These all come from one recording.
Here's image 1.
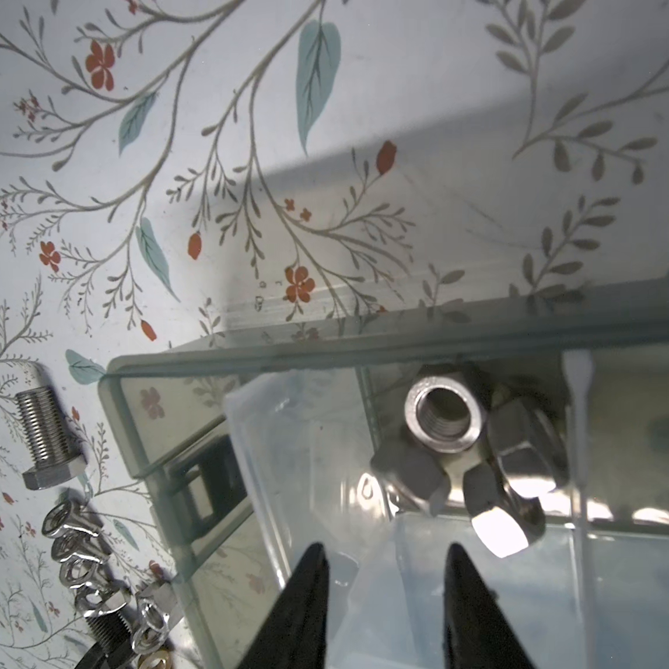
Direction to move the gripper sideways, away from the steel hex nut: left.
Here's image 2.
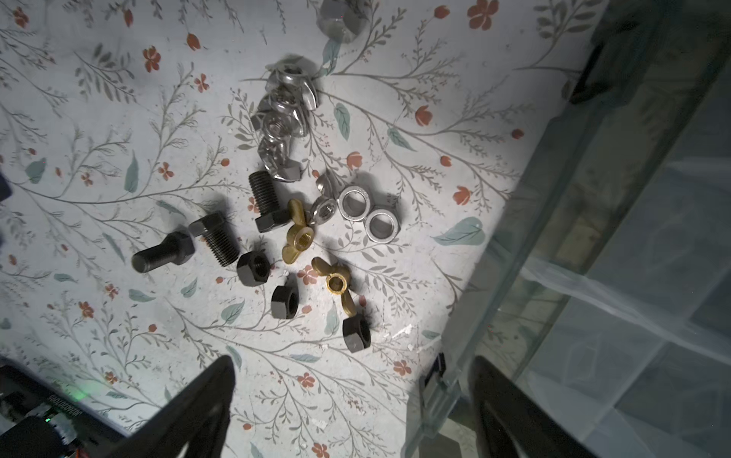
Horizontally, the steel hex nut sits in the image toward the left.
